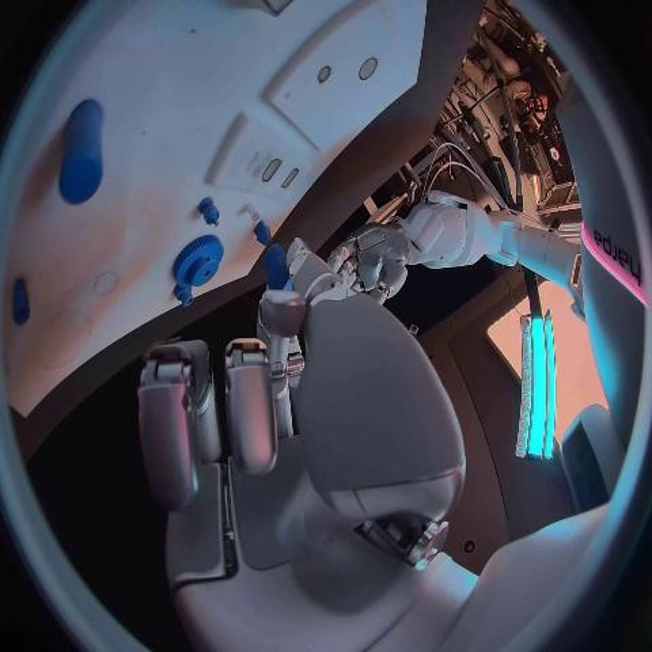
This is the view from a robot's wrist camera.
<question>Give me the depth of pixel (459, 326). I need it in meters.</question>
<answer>2.217</answer>
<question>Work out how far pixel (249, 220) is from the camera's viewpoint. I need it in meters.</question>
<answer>0.198</answer>
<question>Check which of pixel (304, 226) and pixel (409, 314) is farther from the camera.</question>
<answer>pixel (409, 314)</answer>
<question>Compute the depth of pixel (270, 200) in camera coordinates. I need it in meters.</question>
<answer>0.198</answer>
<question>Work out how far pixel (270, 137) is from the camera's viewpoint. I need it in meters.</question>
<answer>0.111</answer>
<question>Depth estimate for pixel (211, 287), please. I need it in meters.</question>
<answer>0.251</answer>
